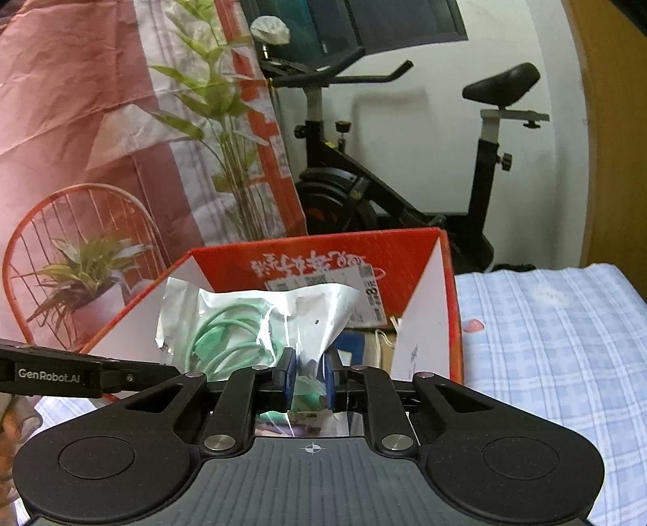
Of the surface at (420, 263) and the surface at (513, 155), is the latter farther from the camera? Yes or no? Answer: Yes.
Please verify whether the lens is less than 390 millimetres from the surface at (266, 177). Yes or no? Answer: No.
Which of these is closer to the viewer: the surface at (293, 261) or the surface at (542, 383)? Answer: surface at (542, 383)
What's the depth to the surface at (335, 91), in mm? Leave out the unit. Answer: 1110
So how far away from us is the surface at (385, 197) in this picture, in mm? Leave out the unit. Answer: 962
What's the straight distance from the surface at (513, 155) over to the surface at (293, 261), in mm? Leave out the unit. Answer: 1010
